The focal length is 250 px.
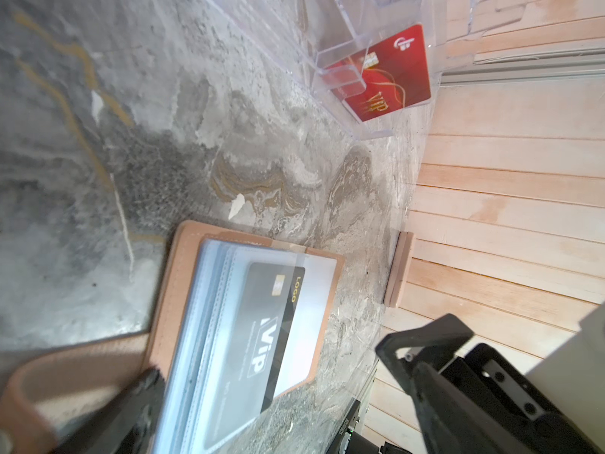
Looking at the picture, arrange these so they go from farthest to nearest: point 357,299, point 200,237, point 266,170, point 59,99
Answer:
point 357,299
point 266,170
point 200,237
point 59,99

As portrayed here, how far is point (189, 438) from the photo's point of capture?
0.360 feet

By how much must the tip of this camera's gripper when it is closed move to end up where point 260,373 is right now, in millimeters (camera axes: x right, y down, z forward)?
(-18, 27, 53)

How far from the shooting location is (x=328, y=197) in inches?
8.17

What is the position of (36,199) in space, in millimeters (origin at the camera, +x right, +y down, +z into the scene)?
(-65, -6, 58)

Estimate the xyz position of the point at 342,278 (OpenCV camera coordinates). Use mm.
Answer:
(43, 54, 284)

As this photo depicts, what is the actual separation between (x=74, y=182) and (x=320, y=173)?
5.74 inches

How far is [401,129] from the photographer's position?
382 mm

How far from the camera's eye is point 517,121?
0.638 meters

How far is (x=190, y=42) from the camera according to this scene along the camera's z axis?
0.279 ft

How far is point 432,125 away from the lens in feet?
2.331

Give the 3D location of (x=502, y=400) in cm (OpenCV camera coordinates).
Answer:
(13.2, 10.8, 17.5)

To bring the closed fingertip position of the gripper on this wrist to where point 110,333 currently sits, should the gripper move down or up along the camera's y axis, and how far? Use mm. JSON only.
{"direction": "up", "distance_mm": 21}

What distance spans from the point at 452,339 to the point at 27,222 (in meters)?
0.223

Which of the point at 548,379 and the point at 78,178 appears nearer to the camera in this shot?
the point at 78,178

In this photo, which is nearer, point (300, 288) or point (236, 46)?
point (236, 46)

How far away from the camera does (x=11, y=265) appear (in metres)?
0.056

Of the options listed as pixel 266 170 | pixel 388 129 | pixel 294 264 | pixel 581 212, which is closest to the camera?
pixel 266 170

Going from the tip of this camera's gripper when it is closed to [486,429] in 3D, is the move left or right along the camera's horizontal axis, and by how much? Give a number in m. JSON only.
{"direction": "right", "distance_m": 0.052}

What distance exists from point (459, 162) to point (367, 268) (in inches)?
18.85

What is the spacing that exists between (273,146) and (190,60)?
0.055m

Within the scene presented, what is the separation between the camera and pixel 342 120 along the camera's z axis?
0.642 ft

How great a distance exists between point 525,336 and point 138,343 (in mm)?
812

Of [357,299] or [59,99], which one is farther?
[357,299]

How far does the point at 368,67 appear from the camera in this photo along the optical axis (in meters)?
0.154

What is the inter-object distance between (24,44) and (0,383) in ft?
0.249

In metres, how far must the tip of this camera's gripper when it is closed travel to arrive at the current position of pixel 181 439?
0.059
